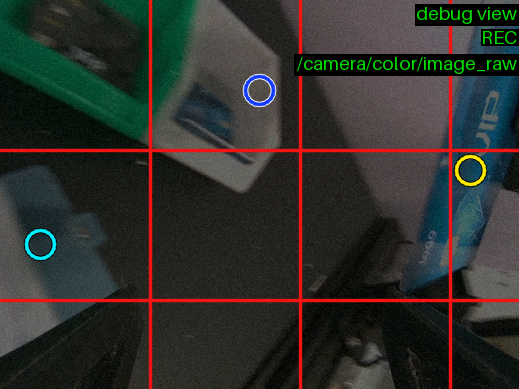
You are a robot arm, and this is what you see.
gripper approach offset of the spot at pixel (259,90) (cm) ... 35.1
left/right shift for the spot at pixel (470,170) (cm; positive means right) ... 6.8
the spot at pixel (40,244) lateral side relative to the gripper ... left
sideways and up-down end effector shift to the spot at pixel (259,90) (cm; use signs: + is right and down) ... (-0.6, -1.9)
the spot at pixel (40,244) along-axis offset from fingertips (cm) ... 9.5
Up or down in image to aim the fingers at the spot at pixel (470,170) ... up
